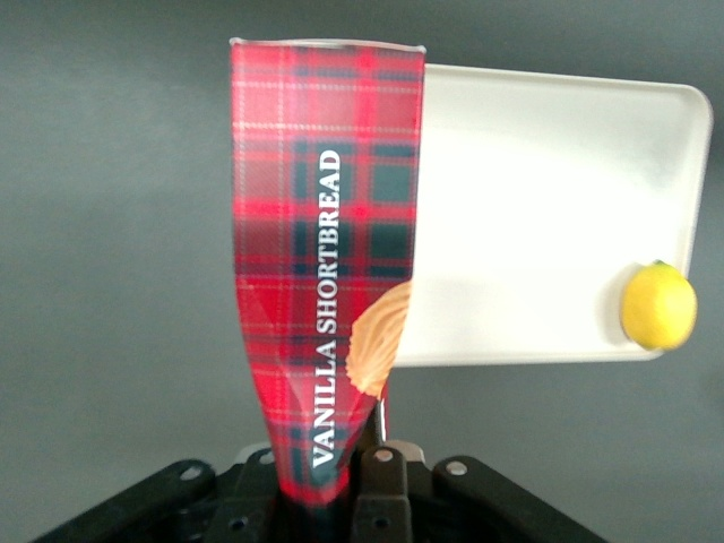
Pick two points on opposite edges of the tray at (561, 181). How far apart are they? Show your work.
Actual span ≈ 27.2 cm
Opposite edges: (542, 361), (570, 77)
Span in pixels = √((570 − 542)² + (361 − 77)²) = 285 px
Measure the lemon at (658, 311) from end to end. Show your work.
Actual span ≈ 8.4 cm
Opposite edges: (658, 261), (658, 347)
Span in pixels = 347 − 261 = 86 px
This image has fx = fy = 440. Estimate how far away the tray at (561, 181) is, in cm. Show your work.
Depth = focal length × actual span ÷ span in pixels = 440 × 27.2 ÷ 285 = 42.0 cm
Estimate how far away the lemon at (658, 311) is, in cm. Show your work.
Depth = focal length × actual span ÷ span in pixels = 440 × 8.4 ÷ 86 = 43.0 cm
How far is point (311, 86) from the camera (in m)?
0.094
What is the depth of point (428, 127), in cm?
38.9
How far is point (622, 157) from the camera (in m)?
0.418
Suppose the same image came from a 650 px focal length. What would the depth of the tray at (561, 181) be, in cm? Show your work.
Depth = focal length × actual span ÷ span in pixels = 650 × 27.2 ÷ 285 = 62.0 cm
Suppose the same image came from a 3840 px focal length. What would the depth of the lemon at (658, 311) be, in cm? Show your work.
Depth = focal length × actual span ÷ span in pixels = 3840 × 8.4 ÷ 86 = 375.1 cm
